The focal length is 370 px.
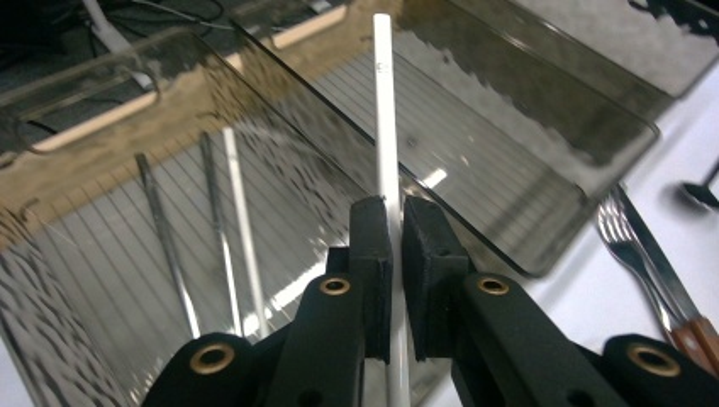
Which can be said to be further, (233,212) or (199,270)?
(233,212)

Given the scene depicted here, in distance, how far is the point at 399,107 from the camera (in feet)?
1.062

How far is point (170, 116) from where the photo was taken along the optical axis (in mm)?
277

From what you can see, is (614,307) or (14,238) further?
(614,307)

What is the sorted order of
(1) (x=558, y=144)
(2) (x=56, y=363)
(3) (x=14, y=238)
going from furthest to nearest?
(1) (x=558, y=144) > (3) (x=14, y=238) > (2) (x=56, y=363)

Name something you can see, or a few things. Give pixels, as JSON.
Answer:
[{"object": "thin white plastic straw", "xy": [385, 128]}]

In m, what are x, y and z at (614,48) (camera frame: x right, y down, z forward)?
(0.265, -0.161, 0.379)

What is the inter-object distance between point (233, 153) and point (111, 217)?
0.304 ft

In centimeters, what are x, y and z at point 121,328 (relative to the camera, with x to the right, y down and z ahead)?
(-14.0, 7.3, 21.4)

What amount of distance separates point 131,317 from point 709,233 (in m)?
0.424

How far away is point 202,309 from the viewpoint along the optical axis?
223 mm

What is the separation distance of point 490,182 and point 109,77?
0.275 metres

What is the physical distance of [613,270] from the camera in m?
0.267

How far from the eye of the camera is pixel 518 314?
6.1 centimetres

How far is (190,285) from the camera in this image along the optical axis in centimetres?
23.0

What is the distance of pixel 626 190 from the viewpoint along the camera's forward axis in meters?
0.305

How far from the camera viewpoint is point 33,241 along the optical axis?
231mm

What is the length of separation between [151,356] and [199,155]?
0.471 feet
